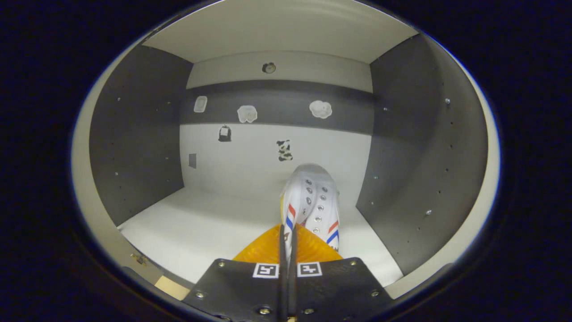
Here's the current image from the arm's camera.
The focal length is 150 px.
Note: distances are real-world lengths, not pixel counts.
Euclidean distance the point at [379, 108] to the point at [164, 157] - 0.52 m
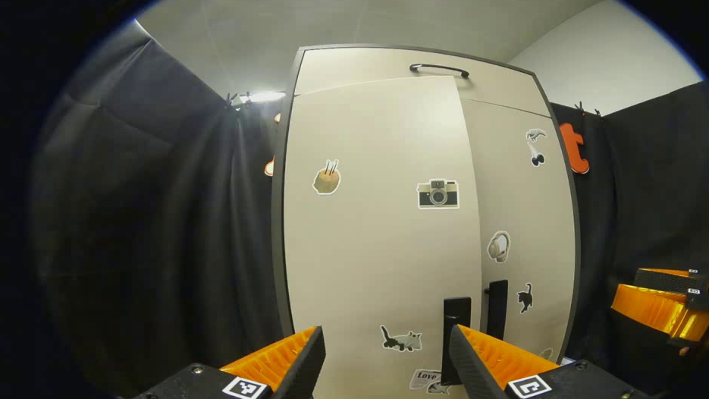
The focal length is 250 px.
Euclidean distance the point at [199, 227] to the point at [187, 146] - 0.28 m
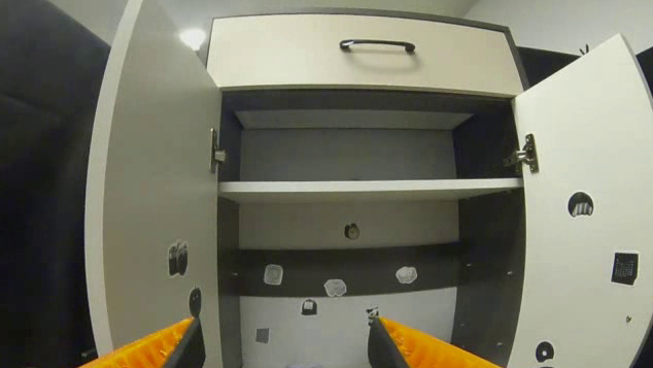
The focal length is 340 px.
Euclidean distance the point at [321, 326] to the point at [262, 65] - 0.58 m
